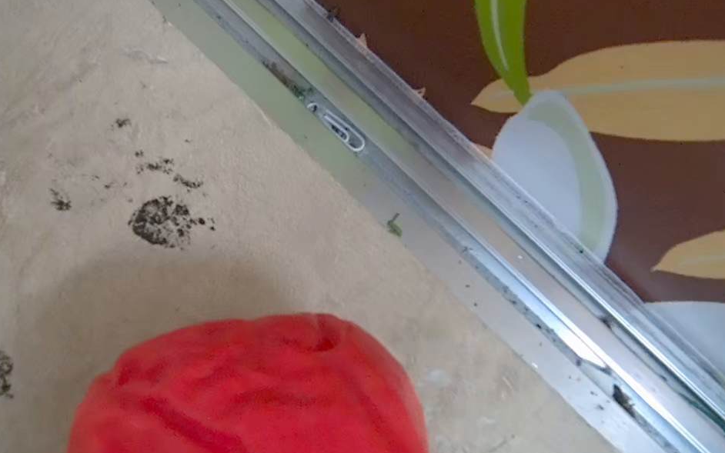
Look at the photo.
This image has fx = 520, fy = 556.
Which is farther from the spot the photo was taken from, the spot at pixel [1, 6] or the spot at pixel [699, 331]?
The spot at pixel [699, 331].
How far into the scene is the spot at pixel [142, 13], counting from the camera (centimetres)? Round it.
It's 17 cm away.
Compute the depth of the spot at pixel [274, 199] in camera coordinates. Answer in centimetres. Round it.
Somewhere near 16 cm.
